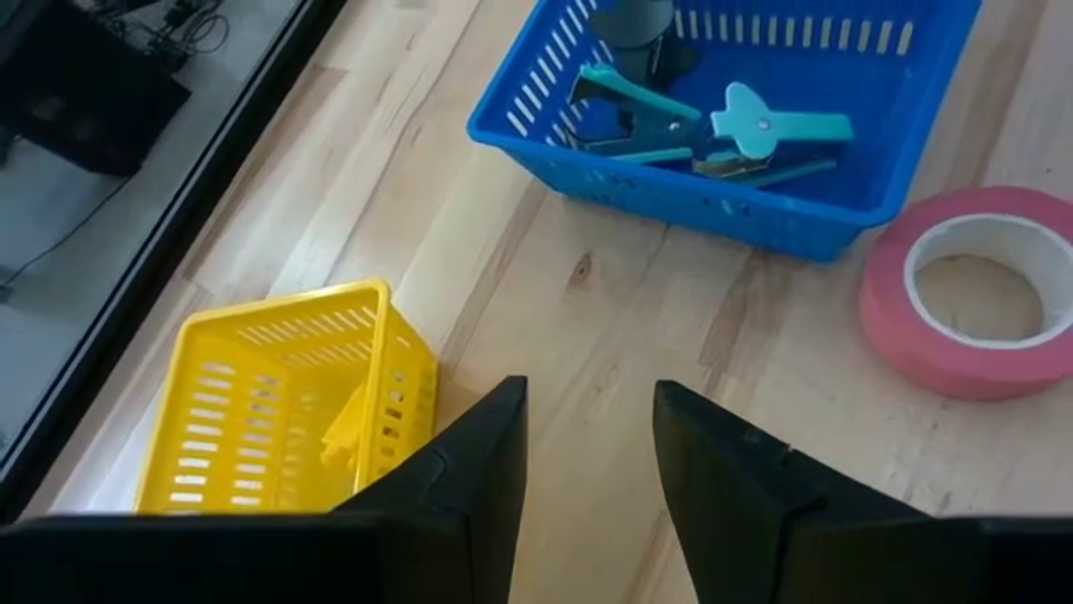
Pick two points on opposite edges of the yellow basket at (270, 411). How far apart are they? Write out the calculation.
Actual size ≈ 11.7 cm
Edge pixels: (162, 398), (437, 394)
Size in pixels = √((437 - 162)² + (398 - 394)²) = 275 px
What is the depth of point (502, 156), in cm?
28.7
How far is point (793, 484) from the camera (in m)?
0.065
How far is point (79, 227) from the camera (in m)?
2.333
